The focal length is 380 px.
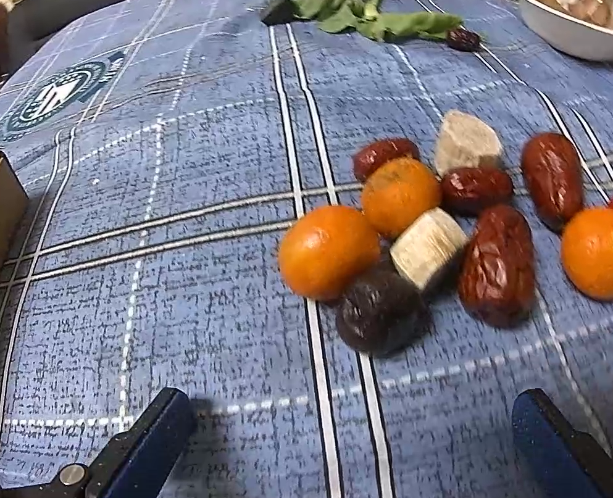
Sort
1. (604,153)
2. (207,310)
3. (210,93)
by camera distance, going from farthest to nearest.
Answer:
(210,93), (604,153), (207,310)

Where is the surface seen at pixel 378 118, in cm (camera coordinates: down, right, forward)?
(-6.8, 3.6, 18.7)

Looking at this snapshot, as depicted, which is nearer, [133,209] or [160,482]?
[160,482]

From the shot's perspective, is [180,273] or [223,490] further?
[180,273]

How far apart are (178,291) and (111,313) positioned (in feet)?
0.101

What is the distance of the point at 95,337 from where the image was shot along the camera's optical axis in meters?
0.130

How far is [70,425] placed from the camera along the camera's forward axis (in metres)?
0.108

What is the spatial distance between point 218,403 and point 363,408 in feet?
0.149

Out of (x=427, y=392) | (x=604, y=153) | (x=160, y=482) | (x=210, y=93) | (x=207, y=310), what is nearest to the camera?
(x=160, y=482)

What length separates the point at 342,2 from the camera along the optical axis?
0.309 metres

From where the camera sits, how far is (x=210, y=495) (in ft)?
0.303

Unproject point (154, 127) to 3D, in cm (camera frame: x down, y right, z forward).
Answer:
(-7.0, -8.8, 19.8)

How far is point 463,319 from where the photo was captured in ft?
0.390

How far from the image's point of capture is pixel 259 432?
10.4 centimetres

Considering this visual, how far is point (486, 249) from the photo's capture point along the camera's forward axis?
0.355 ft

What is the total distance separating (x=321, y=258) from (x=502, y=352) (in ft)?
0.221

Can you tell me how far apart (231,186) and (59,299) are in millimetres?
95

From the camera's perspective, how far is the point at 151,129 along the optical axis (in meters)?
0.197

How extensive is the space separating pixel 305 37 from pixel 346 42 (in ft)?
0.120

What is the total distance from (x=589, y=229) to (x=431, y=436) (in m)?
0.091

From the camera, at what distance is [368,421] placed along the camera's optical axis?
0.336 ft

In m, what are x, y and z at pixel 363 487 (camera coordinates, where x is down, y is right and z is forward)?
(0.067, 0.014, 0.090)
